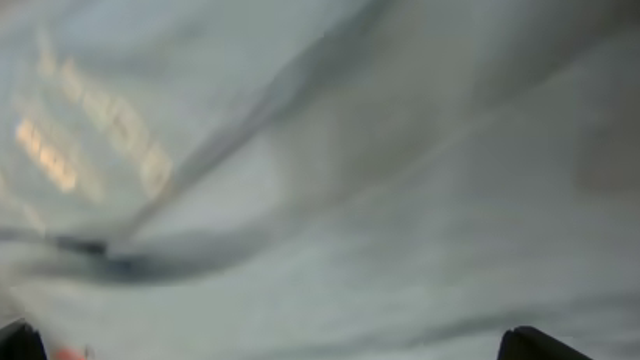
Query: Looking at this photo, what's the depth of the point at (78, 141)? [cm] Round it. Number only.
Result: 22
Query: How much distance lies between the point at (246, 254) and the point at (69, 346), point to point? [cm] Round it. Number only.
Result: 23
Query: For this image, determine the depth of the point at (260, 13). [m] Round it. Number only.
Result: 0.15
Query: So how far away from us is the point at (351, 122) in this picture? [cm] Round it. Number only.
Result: 16
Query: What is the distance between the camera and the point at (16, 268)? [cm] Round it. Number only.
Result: 33
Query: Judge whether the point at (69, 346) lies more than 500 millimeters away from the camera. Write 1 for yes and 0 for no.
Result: 0
